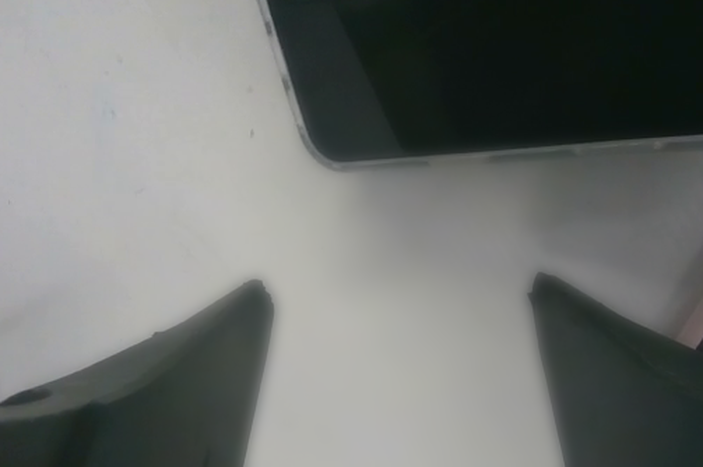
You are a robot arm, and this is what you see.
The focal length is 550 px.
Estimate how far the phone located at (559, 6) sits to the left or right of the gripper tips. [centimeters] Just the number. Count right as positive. 3
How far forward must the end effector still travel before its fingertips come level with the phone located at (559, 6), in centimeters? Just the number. 3
